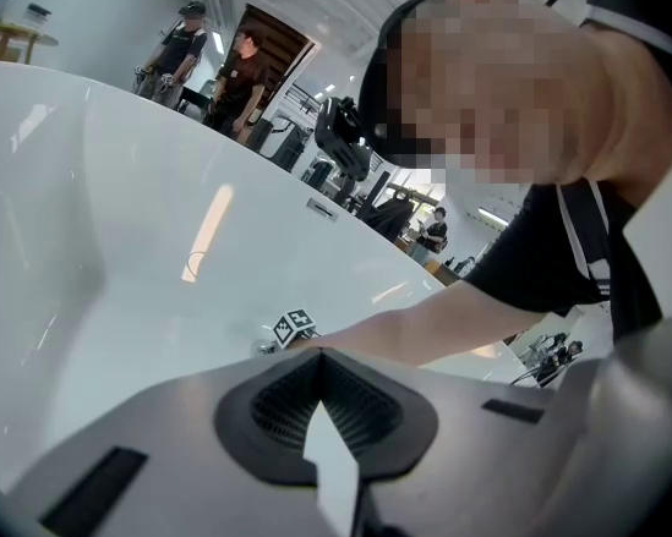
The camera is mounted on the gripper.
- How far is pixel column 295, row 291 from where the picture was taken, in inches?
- 19.3 inches from the camera.
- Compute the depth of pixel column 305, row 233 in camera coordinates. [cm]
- About 44.7 centimeters.
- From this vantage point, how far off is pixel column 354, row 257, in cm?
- 53.9 centimeters or so.
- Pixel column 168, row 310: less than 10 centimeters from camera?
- no
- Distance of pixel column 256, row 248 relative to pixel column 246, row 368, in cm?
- I get 37.2 centimeters.
